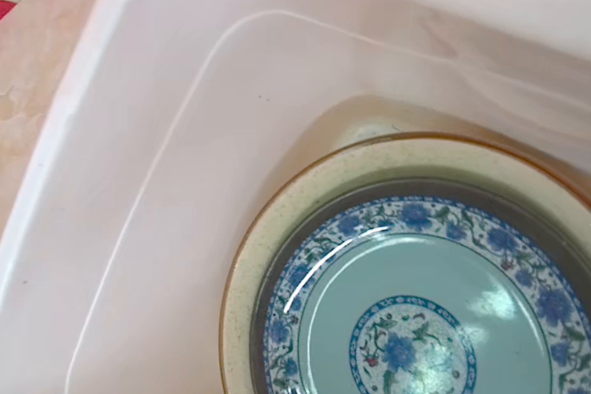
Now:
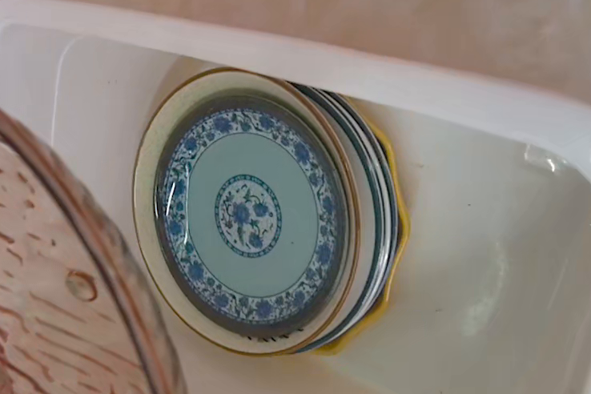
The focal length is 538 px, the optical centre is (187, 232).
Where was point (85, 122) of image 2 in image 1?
[212, 141]
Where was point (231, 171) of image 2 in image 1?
[404, 287]
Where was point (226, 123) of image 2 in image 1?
[423, 217]
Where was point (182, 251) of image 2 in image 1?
[280, 369]
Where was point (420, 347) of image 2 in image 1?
out of view
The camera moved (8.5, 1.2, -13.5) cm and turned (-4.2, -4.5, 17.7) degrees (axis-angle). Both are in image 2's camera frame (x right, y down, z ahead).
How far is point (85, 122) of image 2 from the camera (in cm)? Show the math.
Match in image 1: (212, 141)
Lens distortion: small, but non-square pixels can throw off triangulation
Depth by eye ≈ 37.0 cm
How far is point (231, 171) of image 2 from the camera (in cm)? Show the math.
Match in image 1: (404, 287)
Lens distortion: small
Corrected for the turn = (404, 287) rotated by (4.2, 4.5, -17.7) degrees = (455, 172)
Shift in x = 455 - 231 = 224 px
Pixels from centre = 455 - 187 = 268 px
Depth = (focal length × move right - pixels from centre × move ahead) / shift = (538 × 8.5 - 268 × (-13.5)) / 224 = (4573 - (-3618)) / 224 = 8191 / 224 = 36.6 cm
